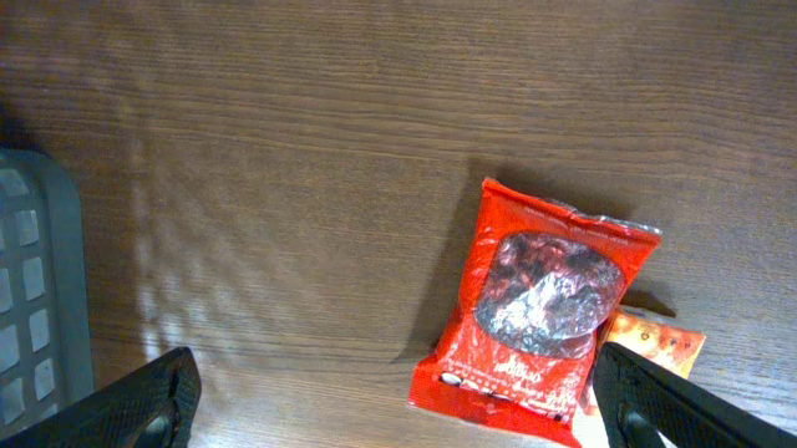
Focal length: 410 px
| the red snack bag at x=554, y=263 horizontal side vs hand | right |
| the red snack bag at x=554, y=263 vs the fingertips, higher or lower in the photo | higher |
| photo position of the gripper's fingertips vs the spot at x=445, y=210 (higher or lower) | lower |
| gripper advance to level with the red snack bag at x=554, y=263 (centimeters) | 14.1 |
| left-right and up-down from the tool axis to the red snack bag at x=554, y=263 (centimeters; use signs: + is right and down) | (9.5, 5.8) |
